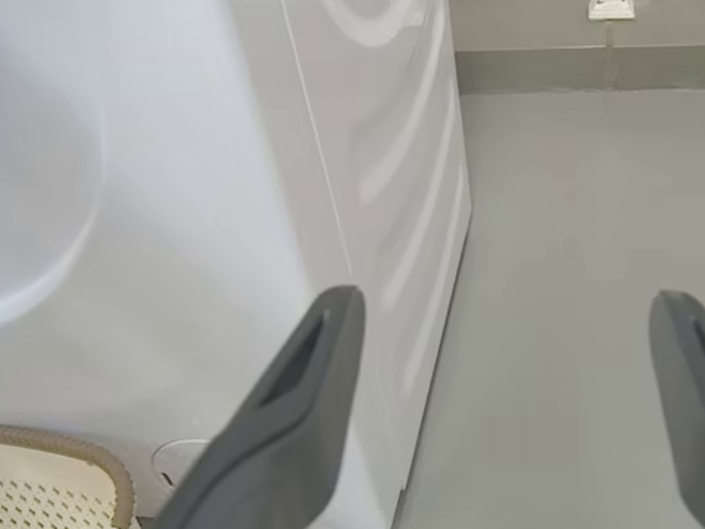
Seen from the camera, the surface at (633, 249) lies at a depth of 69 centimetres.
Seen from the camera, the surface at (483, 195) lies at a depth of 81 centimetres.
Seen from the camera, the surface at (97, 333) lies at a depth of 43 centimetres.
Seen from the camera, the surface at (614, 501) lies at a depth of 50 centimetres.
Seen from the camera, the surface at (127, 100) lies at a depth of 32 centimetres.
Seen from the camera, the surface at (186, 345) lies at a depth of 42 centimetres.
